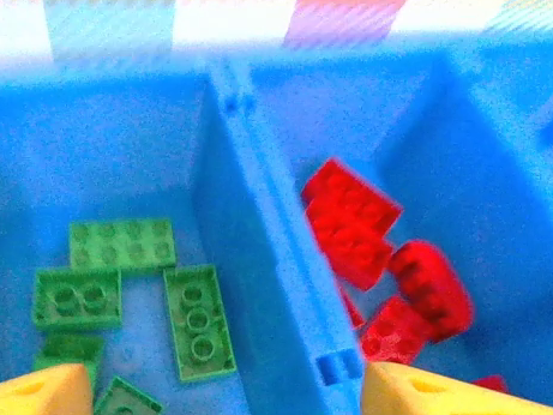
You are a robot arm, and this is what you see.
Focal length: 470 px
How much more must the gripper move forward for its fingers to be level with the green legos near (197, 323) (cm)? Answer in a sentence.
Along the gripper's pointing direction, the green legos near (197, 323) lies ahead of the fingertips by 15.4 centimetres.
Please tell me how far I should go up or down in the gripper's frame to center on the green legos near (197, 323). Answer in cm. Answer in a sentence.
For the arm to point straight at the green legos near (197, 323), its up/down shift in the gripper's own frame is 11.0 centimetres down.
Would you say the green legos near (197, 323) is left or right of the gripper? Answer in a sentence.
In the photo, the green legos near (197, 323) is found to the left of the gripper.
